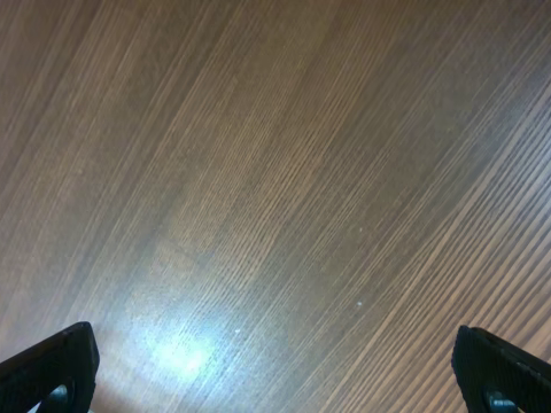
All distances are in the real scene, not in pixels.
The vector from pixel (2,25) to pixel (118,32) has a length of 5.1 inches.
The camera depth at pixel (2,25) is 14.9 inches.
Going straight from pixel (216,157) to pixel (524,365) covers 12.0 inches.
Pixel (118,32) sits 13.9 inches from the camera.
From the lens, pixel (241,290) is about 14.1 inches away.
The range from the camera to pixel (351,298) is 13.2 inches.
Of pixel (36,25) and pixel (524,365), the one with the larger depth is pixel (36,25).
